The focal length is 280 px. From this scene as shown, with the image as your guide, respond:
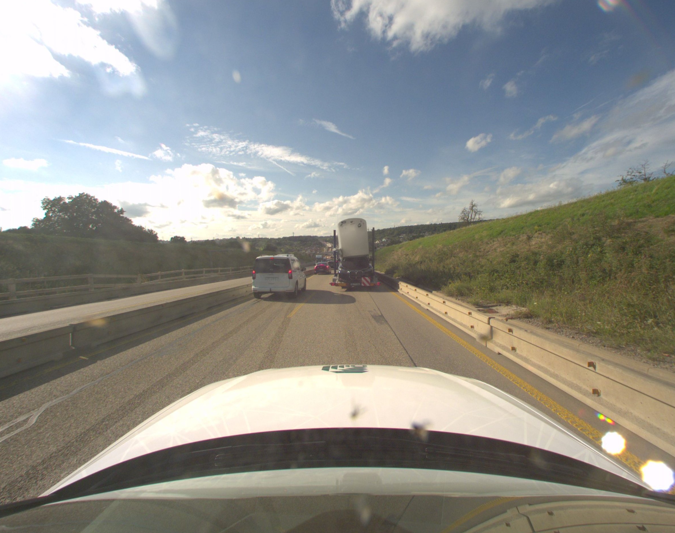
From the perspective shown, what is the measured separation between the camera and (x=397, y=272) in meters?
23.7

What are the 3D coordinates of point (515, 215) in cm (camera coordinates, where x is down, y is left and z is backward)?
(-530, -1881, -2884)

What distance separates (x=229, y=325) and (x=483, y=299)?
25.4 ft

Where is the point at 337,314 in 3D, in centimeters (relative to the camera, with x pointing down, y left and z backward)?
(135, -2, -800)

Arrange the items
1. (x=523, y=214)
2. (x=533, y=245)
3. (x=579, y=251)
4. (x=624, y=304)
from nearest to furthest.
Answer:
(x=624, y=304) → (x=579, y=251) → (x=533, y=245) → (x=523, y=214)

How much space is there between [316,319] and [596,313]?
20.0 ft

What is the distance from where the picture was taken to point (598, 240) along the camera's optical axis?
1160cm

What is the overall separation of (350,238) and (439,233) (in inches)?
1611

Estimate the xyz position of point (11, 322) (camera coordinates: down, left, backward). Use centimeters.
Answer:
(156, 920, -795)

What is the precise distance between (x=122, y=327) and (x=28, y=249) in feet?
194

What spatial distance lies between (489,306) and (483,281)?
2147 mm

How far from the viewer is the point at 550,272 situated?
29.3 feet

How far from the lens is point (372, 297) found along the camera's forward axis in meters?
11.2

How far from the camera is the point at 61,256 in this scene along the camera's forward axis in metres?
47.2

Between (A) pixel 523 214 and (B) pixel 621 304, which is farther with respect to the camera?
(A) pixel 523 214

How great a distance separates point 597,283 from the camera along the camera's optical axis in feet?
25.0

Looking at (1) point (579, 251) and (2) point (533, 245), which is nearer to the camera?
(1) point (579, 251)

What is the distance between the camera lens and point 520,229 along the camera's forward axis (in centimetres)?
2336

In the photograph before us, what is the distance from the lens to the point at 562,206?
2262 cm

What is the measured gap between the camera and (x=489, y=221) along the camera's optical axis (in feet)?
112

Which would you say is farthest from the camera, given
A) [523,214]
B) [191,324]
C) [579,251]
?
[523,214]

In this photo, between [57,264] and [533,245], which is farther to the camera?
[57,264]

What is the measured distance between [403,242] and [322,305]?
220ft
